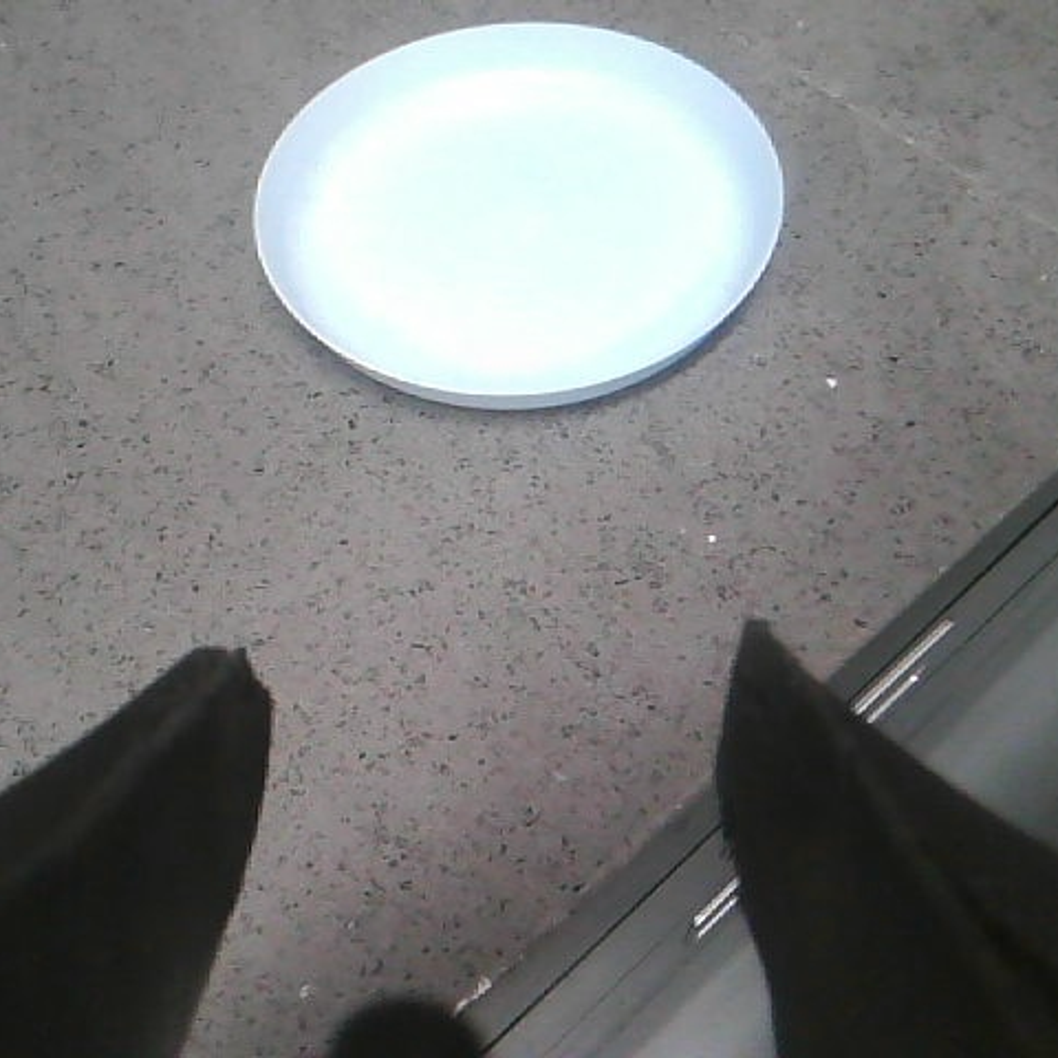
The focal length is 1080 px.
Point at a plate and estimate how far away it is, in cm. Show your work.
Position in the image: (514, 214)
Edge pixels: (254, 216), (781, 216)
Apparent size = 781 - 254 = 527 px
Real size ≈ 18.1 cm
Depth = focal length × real size / apparent size = 1080 × 18.1 / 527 = 37.1 cm
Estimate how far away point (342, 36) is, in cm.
46.6
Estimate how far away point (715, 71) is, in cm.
43.7
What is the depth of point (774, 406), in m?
0.345
